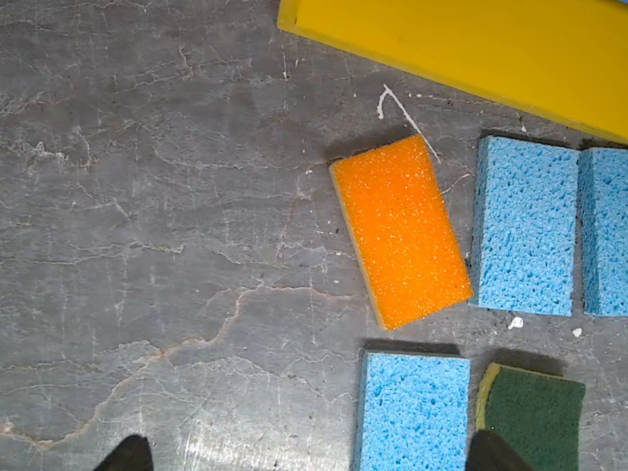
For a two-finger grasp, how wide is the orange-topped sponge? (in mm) 70 mm
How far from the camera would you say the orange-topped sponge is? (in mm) 307 mm
